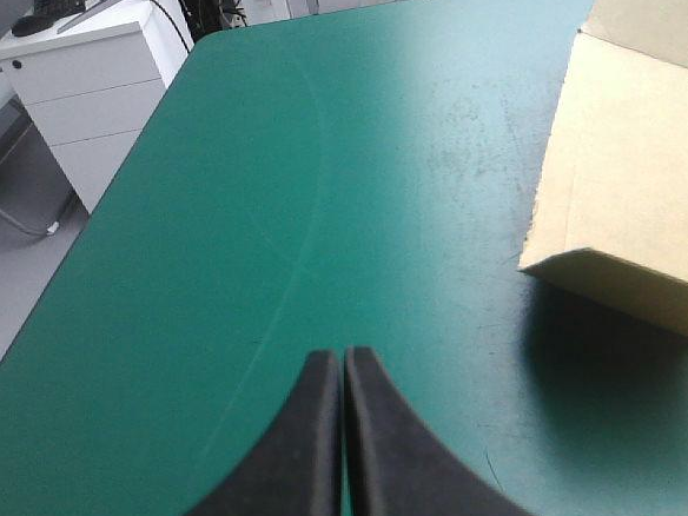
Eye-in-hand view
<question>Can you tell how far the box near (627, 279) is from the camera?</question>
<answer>28.1 cm.</answer>
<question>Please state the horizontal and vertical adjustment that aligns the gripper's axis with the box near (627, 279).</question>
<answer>Move 14.0 cm to the right and 4.6 cm down.</answer>
